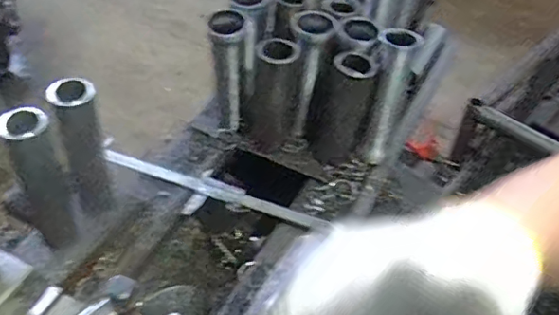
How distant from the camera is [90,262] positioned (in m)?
0.658

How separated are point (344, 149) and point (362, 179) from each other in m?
0.056

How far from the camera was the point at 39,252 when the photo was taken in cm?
61.8

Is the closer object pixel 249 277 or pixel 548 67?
pixel 249 277

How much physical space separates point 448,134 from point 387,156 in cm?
149.6

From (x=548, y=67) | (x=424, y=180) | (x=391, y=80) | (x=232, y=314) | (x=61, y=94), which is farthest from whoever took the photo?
(x=548, y=67)

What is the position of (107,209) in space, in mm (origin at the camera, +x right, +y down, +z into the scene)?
(-224, 67, 687)

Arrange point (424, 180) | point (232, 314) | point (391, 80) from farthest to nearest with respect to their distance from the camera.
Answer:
1. point (424, 180)
2. point (391, 80)
3. point (232, 314)

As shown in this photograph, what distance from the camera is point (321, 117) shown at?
792 millimetres

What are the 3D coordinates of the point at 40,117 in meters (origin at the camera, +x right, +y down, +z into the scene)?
(-0.240, -0.040, 0.528)

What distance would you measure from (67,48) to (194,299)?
5.980 feet

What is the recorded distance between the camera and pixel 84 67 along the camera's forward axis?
223.3 cm

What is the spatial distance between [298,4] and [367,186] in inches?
10.81

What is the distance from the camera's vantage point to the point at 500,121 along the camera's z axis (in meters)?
1.183

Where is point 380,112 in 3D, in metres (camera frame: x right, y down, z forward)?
(0.135, -0.061, 0.757)

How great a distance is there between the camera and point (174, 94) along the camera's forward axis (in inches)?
88.64

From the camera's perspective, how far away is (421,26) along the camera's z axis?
1.098m

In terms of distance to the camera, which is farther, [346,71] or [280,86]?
[280,86]

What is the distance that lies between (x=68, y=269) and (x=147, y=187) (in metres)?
0.159

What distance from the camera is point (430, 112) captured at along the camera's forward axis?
7.069ft

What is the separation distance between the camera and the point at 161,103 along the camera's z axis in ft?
7.248

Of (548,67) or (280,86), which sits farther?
(548,67)

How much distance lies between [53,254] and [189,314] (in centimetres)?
19.5
